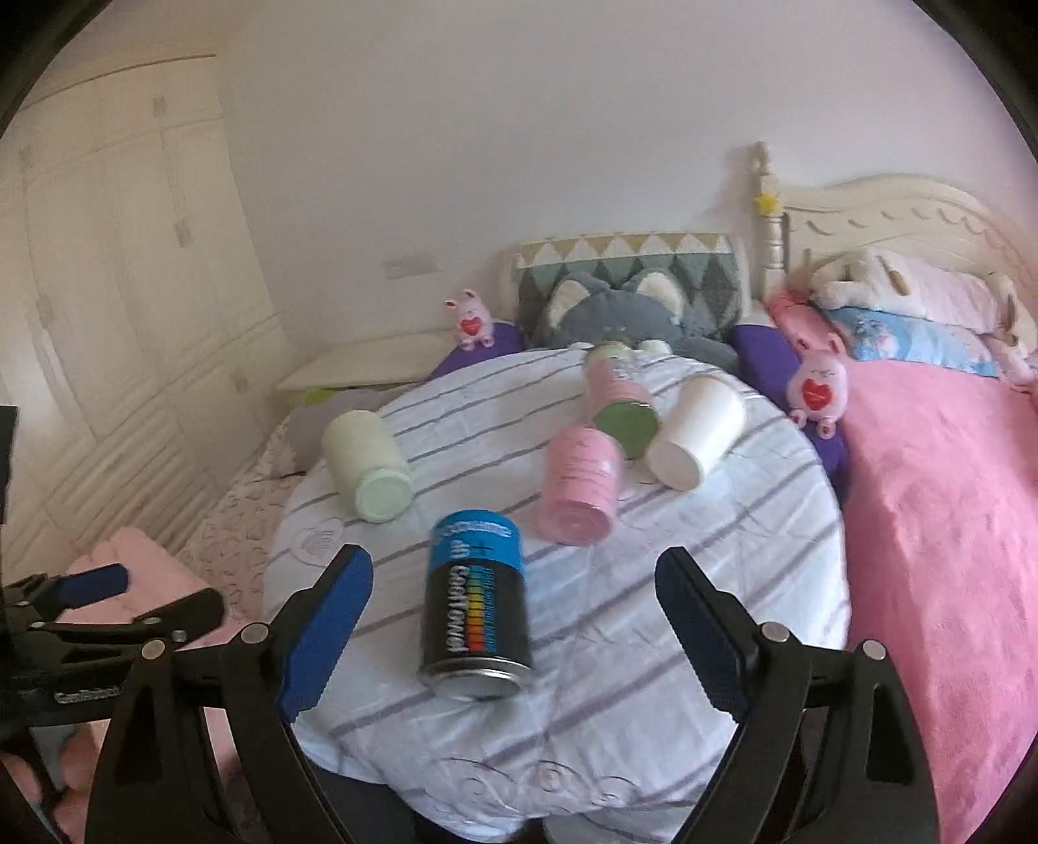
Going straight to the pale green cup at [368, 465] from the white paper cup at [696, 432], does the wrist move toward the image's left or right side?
left
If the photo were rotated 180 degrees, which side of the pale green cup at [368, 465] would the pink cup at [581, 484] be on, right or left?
left
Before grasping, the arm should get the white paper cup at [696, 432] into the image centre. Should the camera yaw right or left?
right
